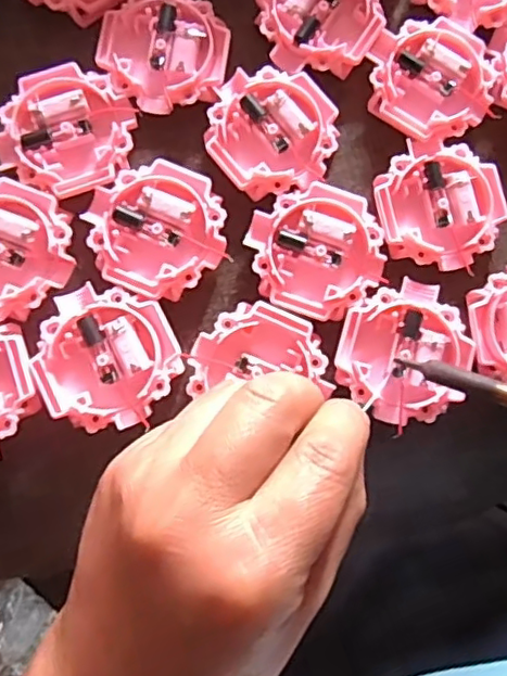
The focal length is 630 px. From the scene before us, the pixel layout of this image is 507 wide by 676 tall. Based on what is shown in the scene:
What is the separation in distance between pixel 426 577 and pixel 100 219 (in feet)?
0.773

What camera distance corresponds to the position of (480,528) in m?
0.339

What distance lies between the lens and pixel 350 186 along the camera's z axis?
263mm

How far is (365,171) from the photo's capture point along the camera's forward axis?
0.861ft

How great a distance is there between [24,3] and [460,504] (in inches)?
12.57

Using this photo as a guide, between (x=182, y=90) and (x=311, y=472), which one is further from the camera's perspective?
(x=182, y=90)

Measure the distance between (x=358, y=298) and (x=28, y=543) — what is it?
0.521ft

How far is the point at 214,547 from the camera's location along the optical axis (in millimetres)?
177

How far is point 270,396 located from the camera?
194 millimetres

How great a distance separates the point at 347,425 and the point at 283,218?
0.296 ft

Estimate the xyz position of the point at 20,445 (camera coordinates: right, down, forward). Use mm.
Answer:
(-90, 40, 264)

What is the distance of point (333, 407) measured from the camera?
0.691ft

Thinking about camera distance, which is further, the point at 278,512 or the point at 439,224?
the point at 439,224

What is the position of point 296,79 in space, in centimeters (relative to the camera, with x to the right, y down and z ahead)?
(1.8, -10.9, 25.2)

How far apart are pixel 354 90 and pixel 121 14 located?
104mm

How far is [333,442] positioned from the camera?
7.67 inches

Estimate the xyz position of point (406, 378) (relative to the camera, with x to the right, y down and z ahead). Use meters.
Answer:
(0.061, 0.015, 0.247)

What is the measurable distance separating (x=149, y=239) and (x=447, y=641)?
0.237 meters

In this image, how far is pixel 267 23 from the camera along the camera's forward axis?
252 millimetres

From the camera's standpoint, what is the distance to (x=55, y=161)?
10.15 inches

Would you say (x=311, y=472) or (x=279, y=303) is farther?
(x=279, y=303)
